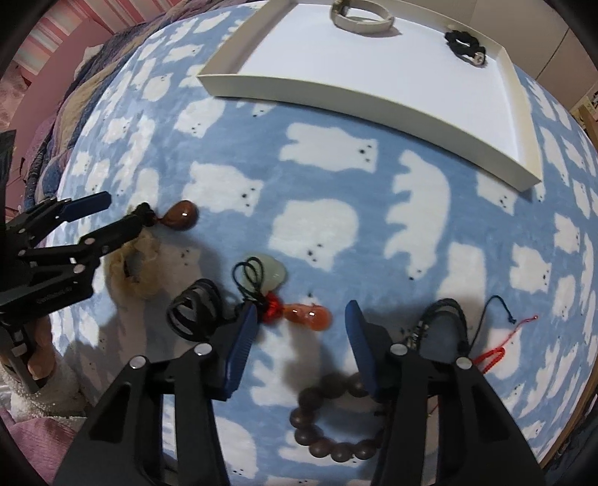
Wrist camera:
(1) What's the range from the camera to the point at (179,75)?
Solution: That's 8.0 inches.
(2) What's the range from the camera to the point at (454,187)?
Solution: That's 5.9 inches.
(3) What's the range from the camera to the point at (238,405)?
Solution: That's 6.0 inches.
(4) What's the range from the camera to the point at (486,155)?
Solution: That's 5.0 inches.
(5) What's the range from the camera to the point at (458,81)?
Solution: That's 6.2 inches.
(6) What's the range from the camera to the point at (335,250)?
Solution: That's 6.2 inches.
